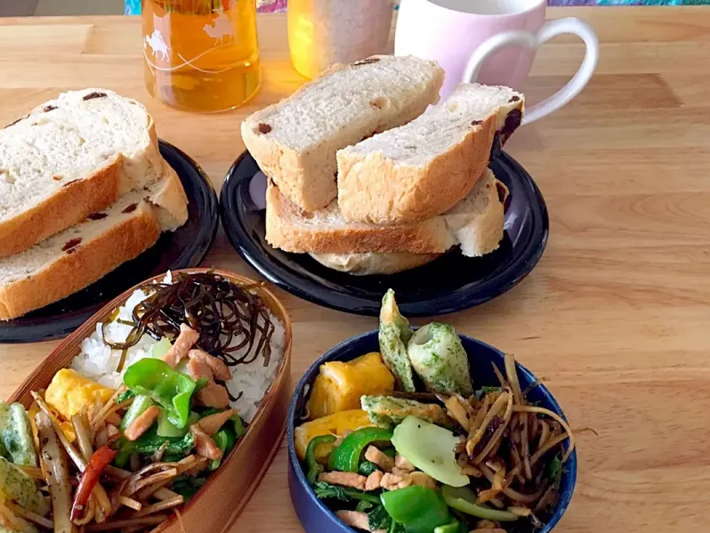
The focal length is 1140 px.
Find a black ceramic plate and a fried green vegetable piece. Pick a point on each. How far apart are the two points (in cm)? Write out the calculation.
Black ceramic plate: pixel (52, 321), depth ≈ 56.5 cm
Fried green vegetable piece: pixel (395, 341), depth ≈ 50.9 cm
Offset in the image plane ≈ 16.5 cm
Depth offset = 56.5 − 50.9 = 5.6 cm
Total distance = √(offset in the image plane² + depth offset²) = √(16.5² + 5.6²) = 17.4 cm
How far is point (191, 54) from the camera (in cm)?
69.7
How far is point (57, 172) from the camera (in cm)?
62.9
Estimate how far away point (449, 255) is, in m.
0.620
